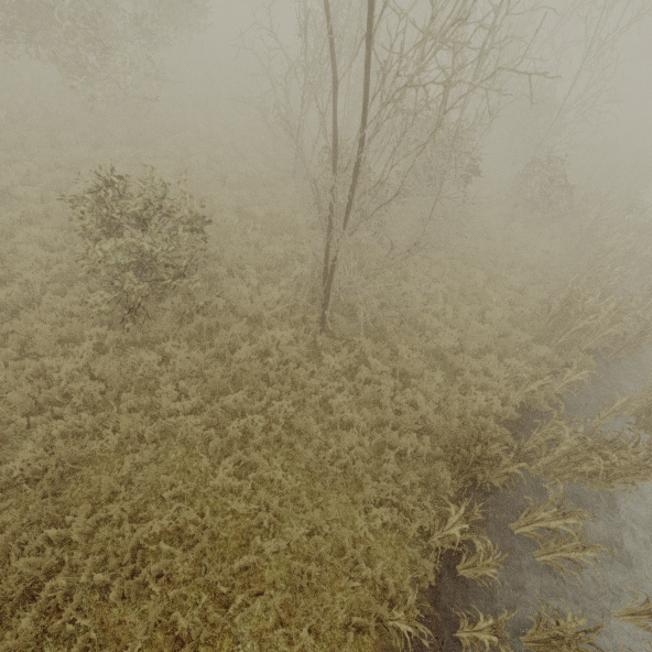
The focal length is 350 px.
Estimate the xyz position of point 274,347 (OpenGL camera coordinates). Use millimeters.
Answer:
(-1191, -517, -8201)

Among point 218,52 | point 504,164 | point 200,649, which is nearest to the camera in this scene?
point 200,649

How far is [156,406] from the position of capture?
6.95 meters

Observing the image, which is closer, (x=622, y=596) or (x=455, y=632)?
(x=455, y=632)

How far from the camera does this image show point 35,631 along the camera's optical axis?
4.41 m

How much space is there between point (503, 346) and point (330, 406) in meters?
5.24

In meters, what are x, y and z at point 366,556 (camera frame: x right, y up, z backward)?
(0.68, -3.91, -5.87)

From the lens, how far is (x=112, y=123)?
14.9 meters

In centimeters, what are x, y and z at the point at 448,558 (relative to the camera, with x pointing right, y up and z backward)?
(216, -410, -609)

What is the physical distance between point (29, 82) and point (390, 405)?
67.7 feet

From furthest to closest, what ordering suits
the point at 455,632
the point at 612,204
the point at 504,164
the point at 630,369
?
1. the point at 504,164
2. the point at 612,204
3. the point at 630,369
4. the point at 455,632

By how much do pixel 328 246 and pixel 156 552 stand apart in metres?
6.66

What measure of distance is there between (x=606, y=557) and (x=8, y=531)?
10.3m

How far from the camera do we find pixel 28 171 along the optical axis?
38.8ft

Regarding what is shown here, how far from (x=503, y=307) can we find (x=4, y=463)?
40.8 feet

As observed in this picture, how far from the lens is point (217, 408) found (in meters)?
7.06

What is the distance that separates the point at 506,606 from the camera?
19.0 feet

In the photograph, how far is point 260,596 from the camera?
16.7ft

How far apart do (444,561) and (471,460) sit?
70.9 inches

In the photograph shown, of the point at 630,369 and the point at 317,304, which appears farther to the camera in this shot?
the point at 630,369

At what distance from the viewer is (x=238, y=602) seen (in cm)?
492

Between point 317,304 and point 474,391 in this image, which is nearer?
point 474,391

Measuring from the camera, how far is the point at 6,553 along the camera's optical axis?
503 cm
